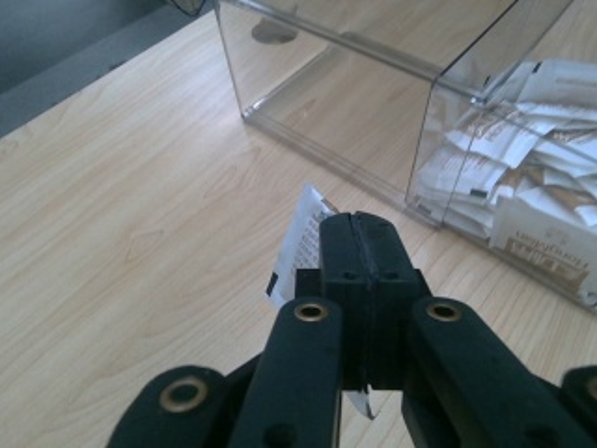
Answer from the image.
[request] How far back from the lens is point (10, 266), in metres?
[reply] I'd say 0.278 metres.
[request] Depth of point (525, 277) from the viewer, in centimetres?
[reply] It's about 24.6 centimetres away.
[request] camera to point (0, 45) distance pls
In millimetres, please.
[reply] I'd estimate 1537 millimetres.
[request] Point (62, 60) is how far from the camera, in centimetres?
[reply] The depth is 146.1 centimetres.
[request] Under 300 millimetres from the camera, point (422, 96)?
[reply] Yep
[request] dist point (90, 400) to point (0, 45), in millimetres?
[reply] Somewhere around 1814 millimetres.
